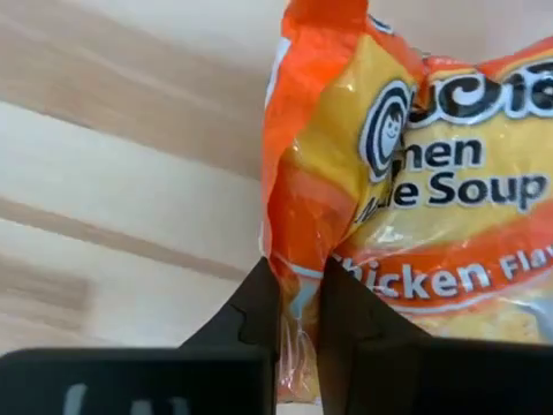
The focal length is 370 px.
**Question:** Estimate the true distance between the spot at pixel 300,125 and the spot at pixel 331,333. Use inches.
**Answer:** roughly 1.7 inches

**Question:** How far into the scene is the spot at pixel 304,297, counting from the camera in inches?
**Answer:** roughly 3.3 inches

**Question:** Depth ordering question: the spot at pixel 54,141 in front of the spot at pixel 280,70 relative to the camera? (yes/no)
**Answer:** no

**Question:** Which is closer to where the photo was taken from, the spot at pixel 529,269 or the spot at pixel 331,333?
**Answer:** the spot at pixel 331,333

